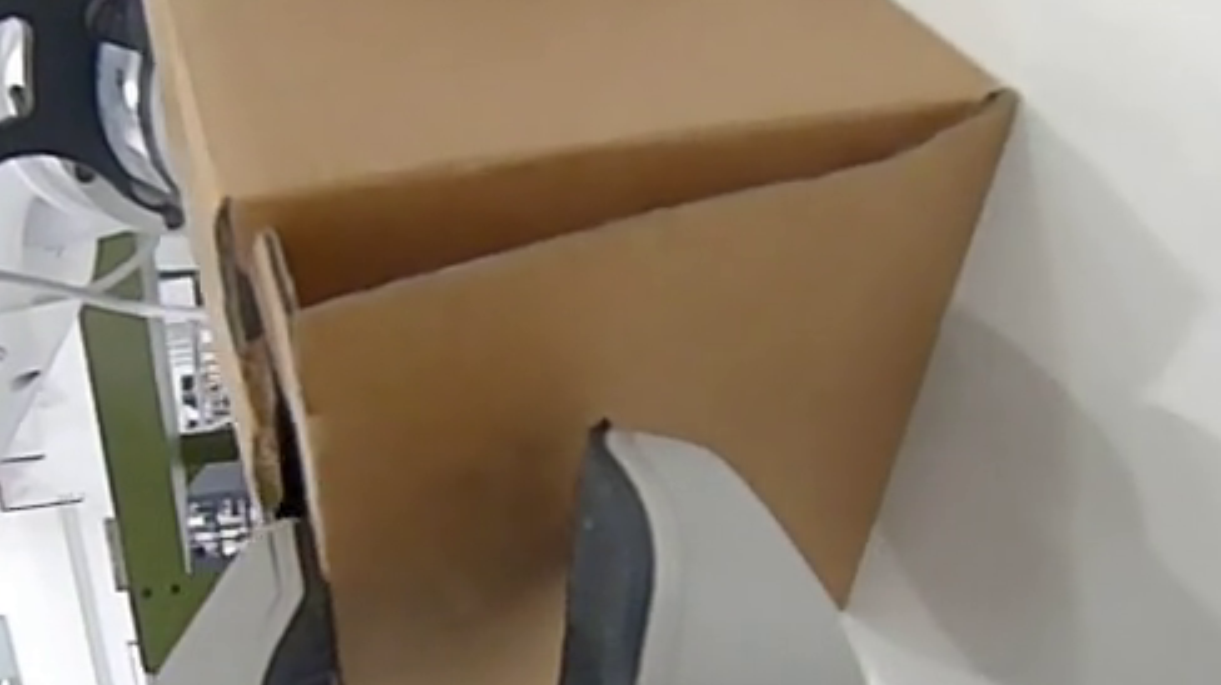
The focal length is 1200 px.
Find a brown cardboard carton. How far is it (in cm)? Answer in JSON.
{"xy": [546, 156], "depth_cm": 11.0}
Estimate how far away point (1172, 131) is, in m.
0.098
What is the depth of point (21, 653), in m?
6.627
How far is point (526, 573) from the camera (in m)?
0.131
